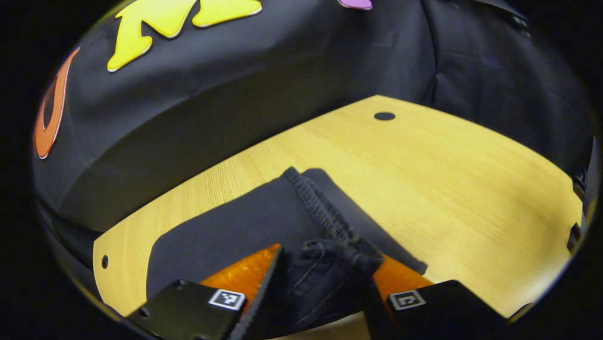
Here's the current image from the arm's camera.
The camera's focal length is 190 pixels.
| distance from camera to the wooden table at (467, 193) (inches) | 6.6 |
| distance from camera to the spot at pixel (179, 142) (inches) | 12.6 |
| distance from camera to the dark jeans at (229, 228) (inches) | 8.6 |
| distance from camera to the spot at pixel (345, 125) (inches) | 14.5 |
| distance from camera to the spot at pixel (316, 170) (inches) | 10.8 |
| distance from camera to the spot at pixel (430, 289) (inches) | 2.2 |
